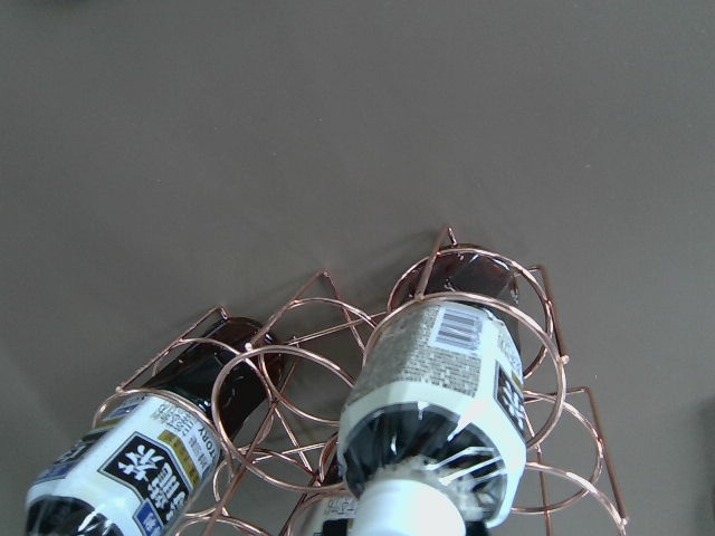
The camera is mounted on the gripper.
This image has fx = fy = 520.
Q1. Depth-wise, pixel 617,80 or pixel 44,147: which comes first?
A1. pixel 617,80

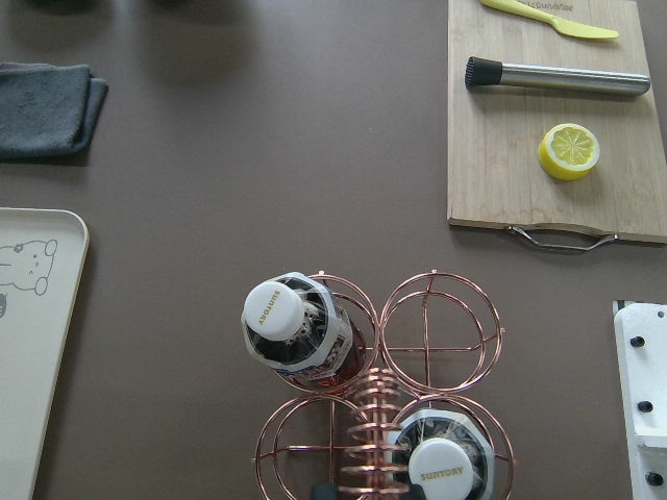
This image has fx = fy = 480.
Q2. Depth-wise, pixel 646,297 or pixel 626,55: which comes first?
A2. pixel 646,297

